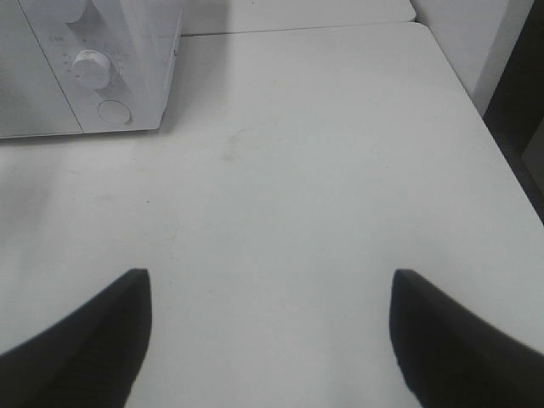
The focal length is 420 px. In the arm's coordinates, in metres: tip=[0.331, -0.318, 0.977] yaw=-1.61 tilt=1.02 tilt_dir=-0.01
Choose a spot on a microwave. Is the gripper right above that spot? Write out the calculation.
Microwave: pixel (144, 85)
Going straight down, the gripper lands: below the picture
Offset right in the picture ≈ -0.142 m
Offset up in the picture ≈ 0.330 m
Picture right, in the arm's axes = (cos(yaw), sin(yaw)) = (cos(-1.61), sin(-1.61)) = (-0.039, -0.999)
Picture up, in the arm's axes = (-sin(yaw), cos(yaw)) = (0.999, -0.039)
Move = offset right × picture right + offset up × picture up = -0.142 × (-0.039, -0.999) + 0.330 × (0.999, -0.039) = (0.335, 0.129) m
Target = tip + move = (0.331, -0.318) + (0.335, 0.129) = (0.666, -0.189) m
Length of the move = √(0.335² + 0.129²) = 0.359 m
Lined up (within 0.02 m)? 0.359 ≥ 0.02, so no
